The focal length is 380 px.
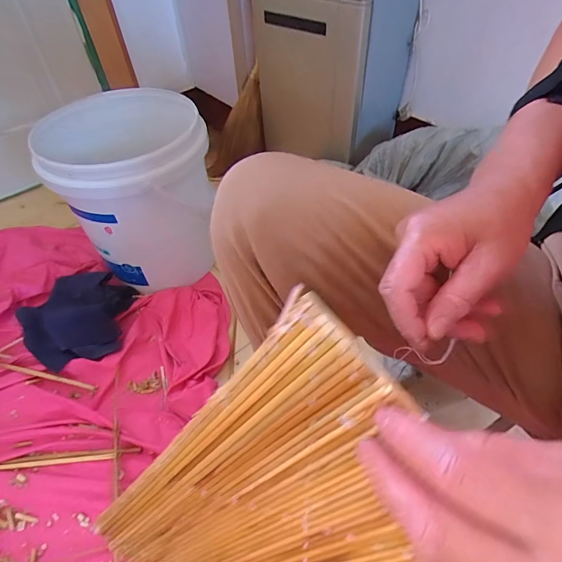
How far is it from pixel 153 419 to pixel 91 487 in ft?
0.402

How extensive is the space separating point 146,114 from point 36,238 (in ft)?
1.348

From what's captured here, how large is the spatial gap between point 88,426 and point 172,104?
60.1 centimetres

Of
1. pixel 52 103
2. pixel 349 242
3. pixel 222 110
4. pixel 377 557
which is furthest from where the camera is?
pixel 222 110

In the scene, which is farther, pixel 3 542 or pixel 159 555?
pixel 3 542

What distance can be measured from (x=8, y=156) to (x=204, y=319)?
2.560ft

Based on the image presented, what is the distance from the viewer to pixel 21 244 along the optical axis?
0.894 metres

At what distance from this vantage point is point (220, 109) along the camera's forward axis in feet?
3.781

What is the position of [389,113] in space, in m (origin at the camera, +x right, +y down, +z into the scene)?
(0.294, -0.454, 1.018)

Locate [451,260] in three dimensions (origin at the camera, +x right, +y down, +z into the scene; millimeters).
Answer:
(107, -13, 236)

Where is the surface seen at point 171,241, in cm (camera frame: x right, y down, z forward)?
(-20.6, -7.5, 71.7)

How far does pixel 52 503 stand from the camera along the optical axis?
0.569m

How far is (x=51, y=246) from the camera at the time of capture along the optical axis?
2.947 feet

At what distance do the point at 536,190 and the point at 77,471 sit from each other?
0.692 m

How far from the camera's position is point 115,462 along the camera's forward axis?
59.9 cm

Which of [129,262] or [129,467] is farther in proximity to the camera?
[129,262]

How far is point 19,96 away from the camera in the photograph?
96.9cm

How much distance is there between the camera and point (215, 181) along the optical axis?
3.510ft

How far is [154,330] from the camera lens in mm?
743

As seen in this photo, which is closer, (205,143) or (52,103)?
(205,143)

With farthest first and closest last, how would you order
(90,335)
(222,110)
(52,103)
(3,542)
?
(222,110) → (52,103) → (90,335) → (3,542)

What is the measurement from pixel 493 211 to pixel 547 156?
6.9cm

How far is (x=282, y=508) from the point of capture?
242 millimetres
